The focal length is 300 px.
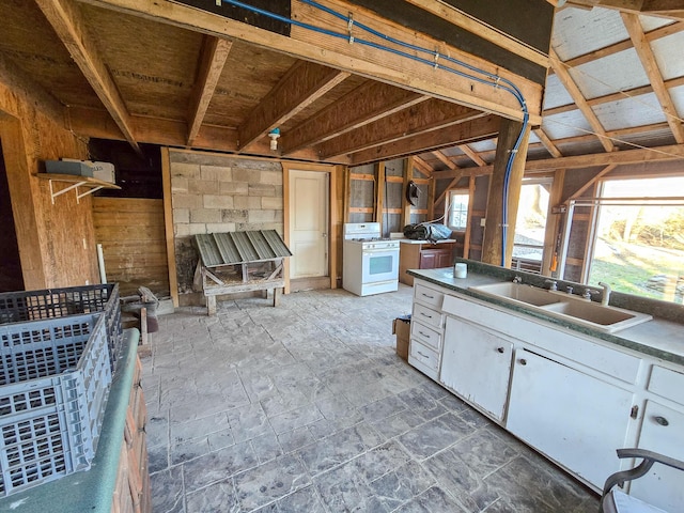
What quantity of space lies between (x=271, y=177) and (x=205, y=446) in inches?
148

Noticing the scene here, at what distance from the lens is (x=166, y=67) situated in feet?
7.35

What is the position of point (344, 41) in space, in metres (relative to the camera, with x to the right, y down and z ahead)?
(0.01, -1.09, 1.53)

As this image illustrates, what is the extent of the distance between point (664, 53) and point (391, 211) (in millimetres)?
4104

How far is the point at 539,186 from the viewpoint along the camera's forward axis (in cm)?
559

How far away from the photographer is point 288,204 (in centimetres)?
493

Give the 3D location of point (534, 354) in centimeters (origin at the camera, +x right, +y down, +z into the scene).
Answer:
(117, 59, 184)

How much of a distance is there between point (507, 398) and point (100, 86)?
335 cm

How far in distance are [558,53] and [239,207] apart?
4366 mm

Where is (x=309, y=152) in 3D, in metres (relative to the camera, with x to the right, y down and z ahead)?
(-0.51, -1.64, 4.79)

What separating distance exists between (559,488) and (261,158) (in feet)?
15.4

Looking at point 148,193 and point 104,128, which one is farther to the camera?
point 148,193

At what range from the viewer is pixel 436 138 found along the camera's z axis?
3.46 meters

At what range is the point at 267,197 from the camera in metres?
4.79

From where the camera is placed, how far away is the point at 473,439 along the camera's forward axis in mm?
2004

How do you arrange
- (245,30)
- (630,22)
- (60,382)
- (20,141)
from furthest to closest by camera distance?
(630,22)
(20,141)
(245,30)
(60,382)

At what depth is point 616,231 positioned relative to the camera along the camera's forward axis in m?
4.79

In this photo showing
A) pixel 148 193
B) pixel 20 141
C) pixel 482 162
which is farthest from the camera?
pixel 482 162

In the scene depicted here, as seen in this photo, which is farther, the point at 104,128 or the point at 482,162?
the point at 482,162

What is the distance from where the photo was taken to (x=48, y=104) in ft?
8.55

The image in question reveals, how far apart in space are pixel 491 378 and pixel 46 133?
391 centimetres

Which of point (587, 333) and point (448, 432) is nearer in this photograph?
point (587, 333)

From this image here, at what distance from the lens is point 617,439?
1501 millimetres
